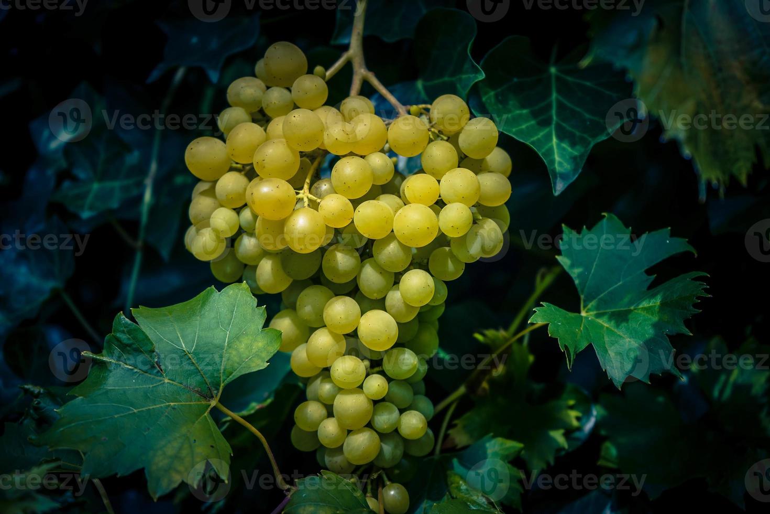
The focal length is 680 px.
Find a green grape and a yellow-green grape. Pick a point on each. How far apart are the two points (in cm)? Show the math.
Green grape: pixel (272, 199), depth ≈ 24.4 cm
Yellow-green grape: pixel (415, 225), depth ≈ 24.6 cm
Offset in the image plane ≈ 5.2 cm
Depth offset = 24.6 − 24.4 = 0.2 cm
Straight-line distance = √(offset in the image plane² + depth offset²) = √(5.2² + 0.2²) = 5.2 cm
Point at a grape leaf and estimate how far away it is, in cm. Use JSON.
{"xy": [165, 387], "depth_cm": 25.5}
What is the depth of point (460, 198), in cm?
25.4
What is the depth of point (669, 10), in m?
0.263
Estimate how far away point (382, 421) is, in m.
0.258
